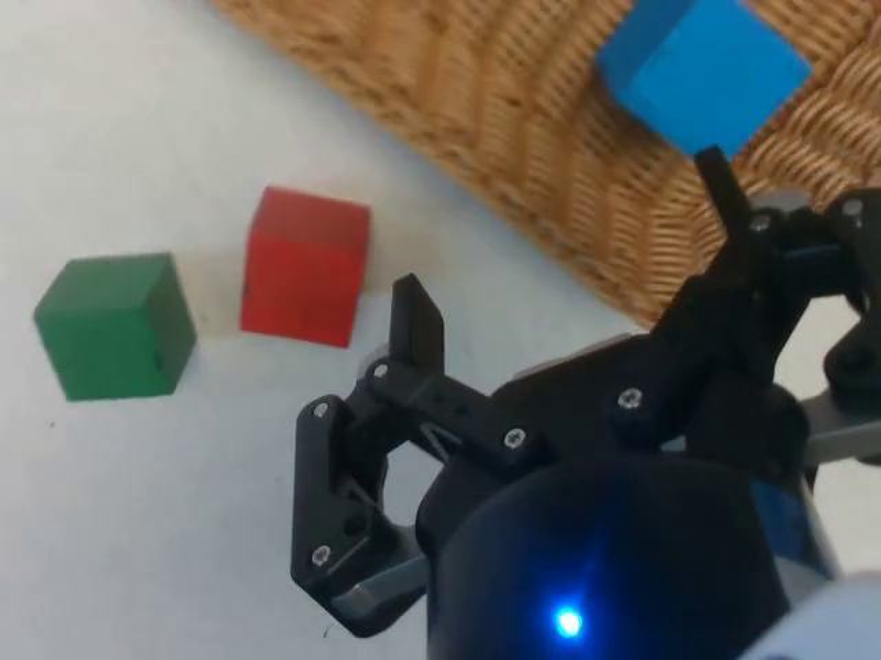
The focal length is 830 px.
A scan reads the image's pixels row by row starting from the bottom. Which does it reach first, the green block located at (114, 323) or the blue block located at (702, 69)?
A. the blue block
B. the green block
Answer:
B
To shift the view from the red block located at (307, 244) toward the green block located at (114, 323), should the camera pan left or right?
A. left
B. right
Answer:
A
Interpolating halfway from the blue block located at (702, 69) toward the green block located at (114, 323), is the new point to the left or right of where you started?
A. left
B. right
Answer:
A
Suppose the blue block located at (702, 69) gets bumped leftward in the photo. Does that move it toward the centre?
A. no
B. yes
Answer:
B
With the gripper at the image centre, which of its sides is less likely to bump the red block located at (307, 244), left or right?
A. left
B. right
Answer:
B
